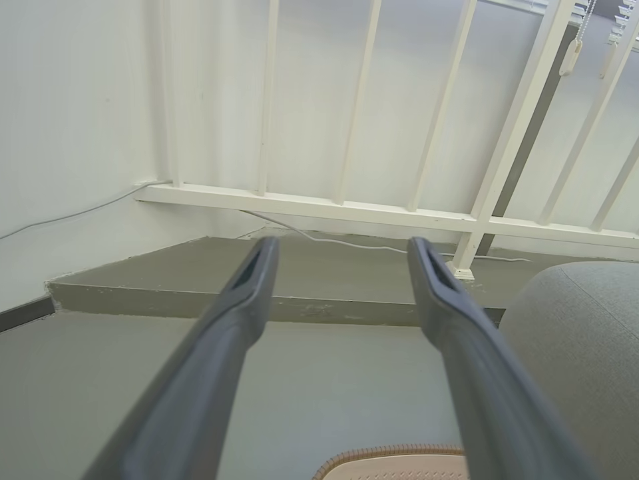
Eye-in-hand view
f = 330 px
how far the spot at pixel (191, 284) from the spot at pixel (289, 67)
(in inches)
24.0 inches
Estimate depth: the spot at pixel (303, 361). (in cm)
69.7 centimeters
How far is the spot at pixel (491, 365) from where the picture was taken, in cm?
6.5 centimeters
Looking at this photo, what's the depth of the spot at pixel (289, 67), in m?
0.851 meters
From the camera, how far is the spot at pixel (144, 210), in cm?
76.3 centimeters
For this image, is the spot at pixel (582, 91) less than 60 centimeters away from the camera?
no
